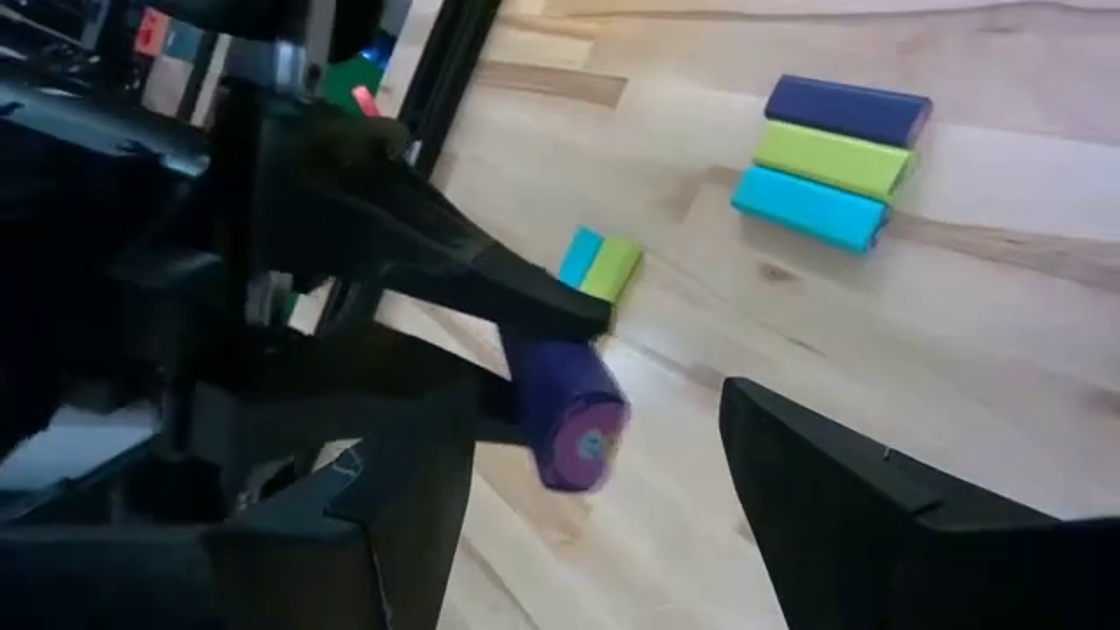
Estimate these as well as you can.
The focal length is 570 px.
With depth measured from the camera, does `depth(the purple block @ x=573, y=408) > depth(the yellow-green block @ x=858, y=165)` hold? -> No
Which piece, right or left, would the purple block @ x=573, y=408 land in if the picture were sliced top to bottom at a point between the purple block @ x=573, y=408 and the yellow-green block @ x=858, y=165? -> Left
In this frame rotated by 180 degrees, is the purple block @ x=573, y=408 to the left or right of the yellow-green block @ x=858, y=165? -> Right
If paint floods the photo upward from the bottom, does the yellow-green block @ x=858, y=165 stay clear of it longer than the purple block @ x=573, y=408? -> Yes
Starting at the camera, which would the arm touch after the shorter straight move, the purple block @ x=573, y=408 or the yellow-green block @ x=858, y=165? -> The purple block
